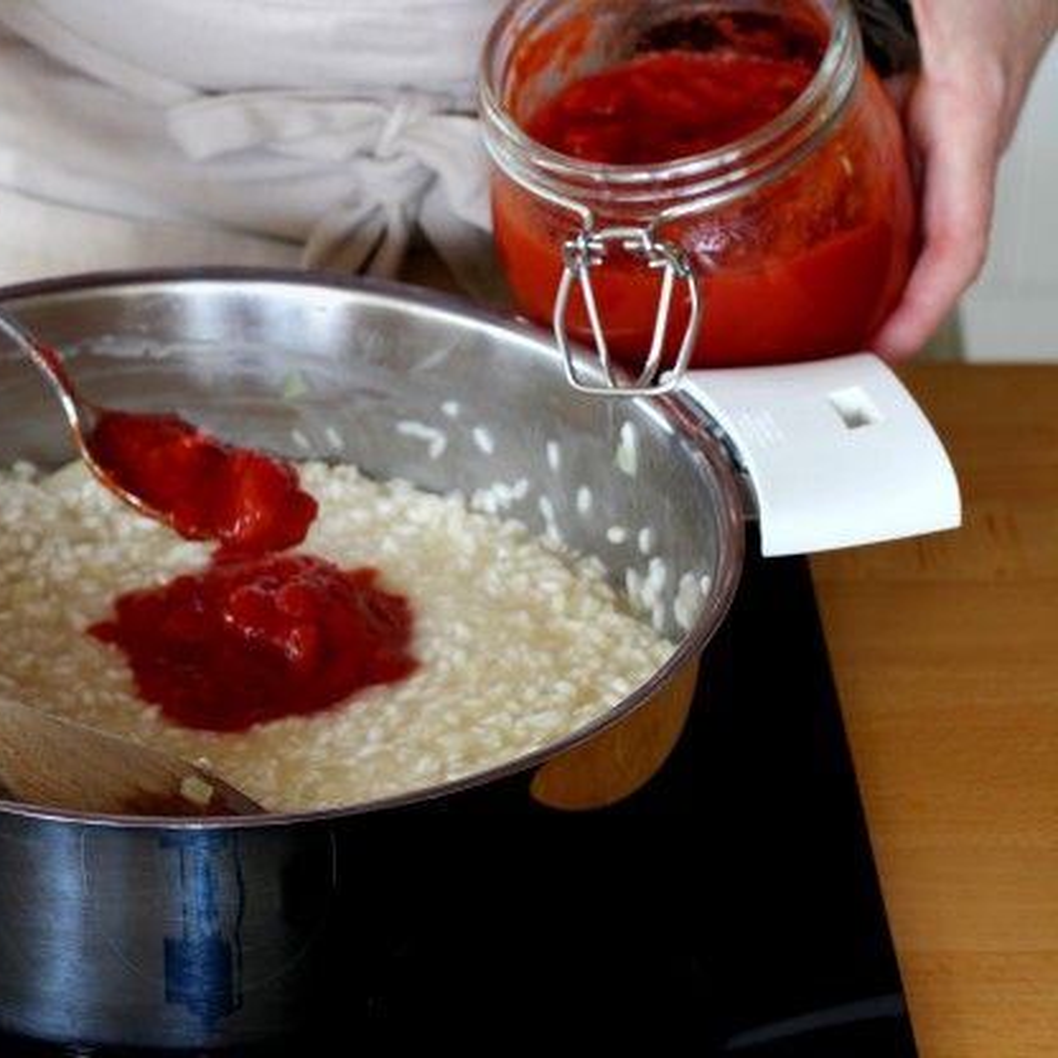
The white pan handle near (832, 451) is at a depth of 834 mm.
